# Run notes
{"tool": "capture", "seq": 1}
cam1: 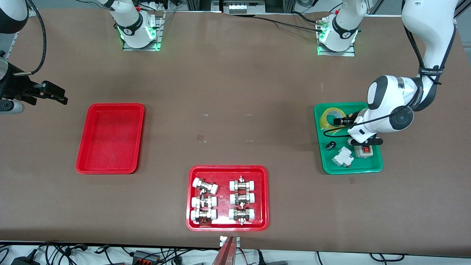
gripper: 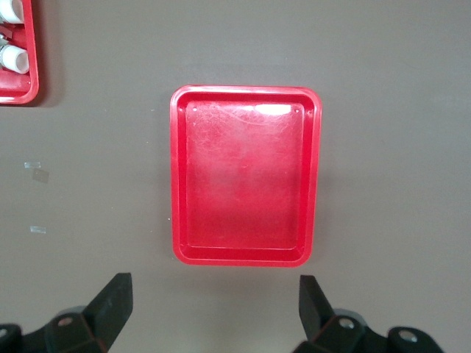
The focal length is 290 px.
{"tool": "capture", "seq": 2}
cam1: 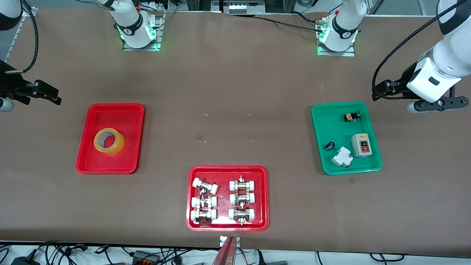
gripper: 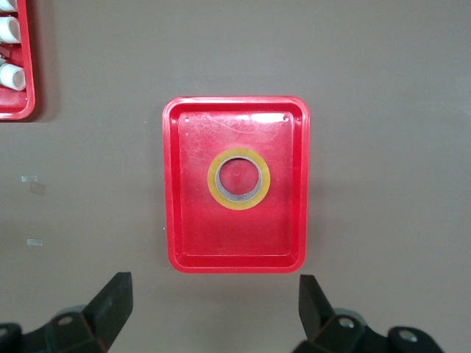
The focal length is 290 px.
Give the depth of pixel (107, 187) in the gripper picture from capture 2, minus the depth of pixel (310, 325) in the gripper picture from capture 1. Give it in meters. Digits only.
0.43
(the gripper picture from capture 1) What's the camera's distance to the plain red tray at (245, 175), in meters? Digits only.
0.54
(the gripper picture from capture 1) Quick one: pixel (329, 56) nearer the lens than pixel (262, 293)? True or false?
true
